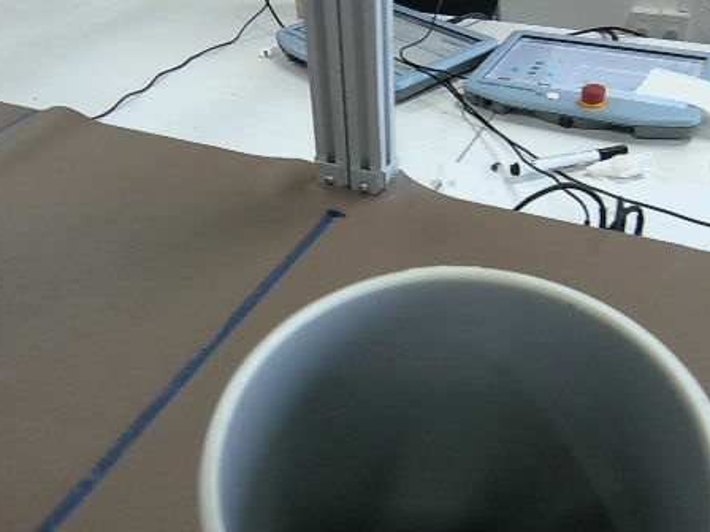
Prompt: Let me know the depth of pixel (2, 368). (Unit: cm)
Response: Along the camera's viewing axis, pixel (2, 368) is 48.8cm out.

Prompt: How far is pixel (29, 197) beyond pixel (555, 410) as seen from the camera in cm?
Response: The depth gap between pixel (555, 410) and the farther pixel (29, 197) is 52.4cm.

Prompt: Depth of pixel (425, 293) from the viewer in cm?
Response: The z-distance from the camera to pixel (425, 293) is 12.7cm.

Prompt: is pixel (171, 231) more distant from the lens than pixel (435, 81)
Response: No.

